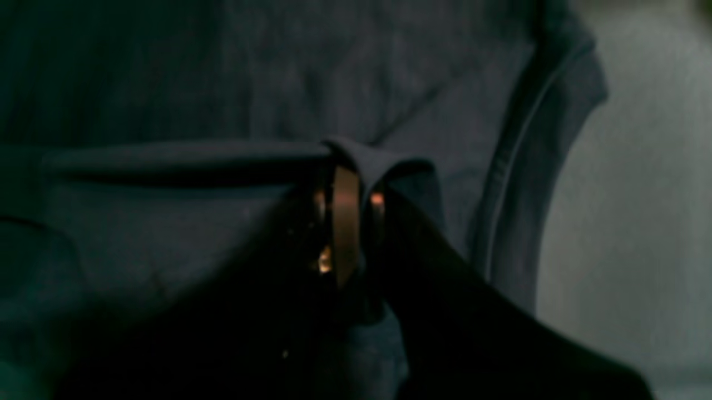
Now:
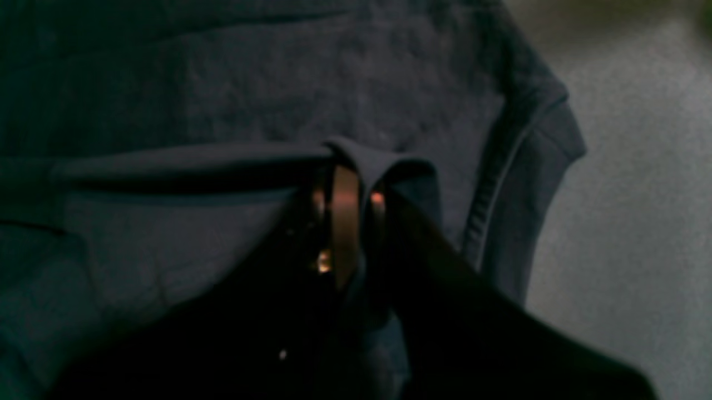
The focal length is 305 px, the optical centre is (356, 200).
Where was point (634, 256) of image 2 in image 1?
[638, 204]
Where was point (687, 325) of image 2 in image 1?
[680, 267]
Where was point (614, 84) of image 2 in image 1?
[633, 46]
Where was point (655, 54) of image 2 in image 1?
[672, 21]
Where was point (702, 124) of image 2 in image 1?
[709, 88]
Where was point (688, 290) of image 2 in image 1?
[684, 236]
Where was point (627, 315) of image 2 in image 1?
[628, 256]
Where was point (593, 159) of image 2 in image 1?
[608, 115]
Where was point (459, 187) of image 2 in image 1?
[486, 132]
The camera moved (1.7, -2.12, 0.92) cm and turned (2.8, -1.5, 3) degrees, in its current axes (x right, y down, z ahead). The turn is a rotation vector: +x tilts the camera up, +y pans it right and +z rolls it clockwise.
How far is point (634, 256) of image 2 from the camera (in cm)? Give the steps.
Same point in image 1: (638, 204)
Lens distortion: small
Corrected for the turn = (638, 204) rotated by (-2.8, 1.5, -3) degrees = (654, 204)
Disparity in y = 204 - 256 = -52 px
Pixels from centre = 204 - 200 = 4 px
Depth = (focal length * move down - pixels from centre * move ahead) / disparity = (305 * (-2.12) - 4 * 0.92) / (-52) = (-646.6 - 3.68) / (-52) = -650.28 / (-52) = 12.5 cm
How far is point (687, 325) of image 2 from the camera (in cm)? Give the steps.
Same point in image 1: (680, 267)
Lens distortion: too large to triangulate
Estimated depth ≈ 11.6 cm
